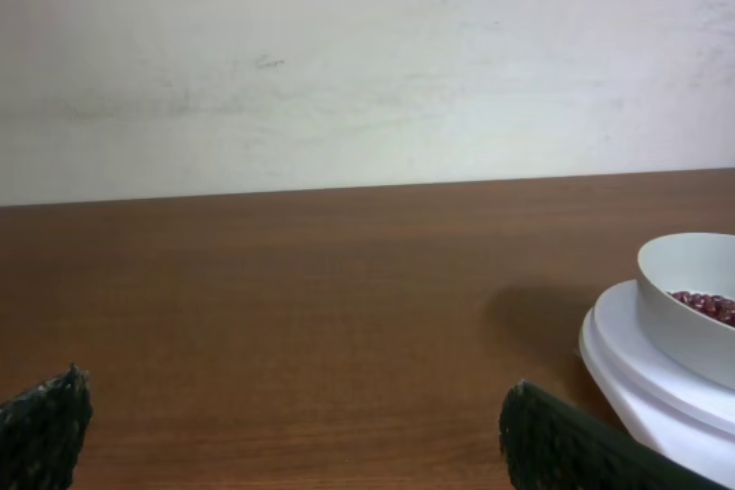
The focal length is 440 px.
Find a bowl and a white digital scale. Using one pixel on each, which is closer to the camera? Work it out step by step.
Bowl: at (688, 260), depth ≈ 30.7 cm
White digital scale: at (675, 409), depth ≈ 25.2 cm
Compare the depths: 25.2 < 30.7
Answer: white digital scale
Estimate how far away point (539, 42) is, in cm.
53.5
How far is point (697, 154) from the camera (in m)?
0.605
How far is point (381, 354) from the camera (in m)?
0.342
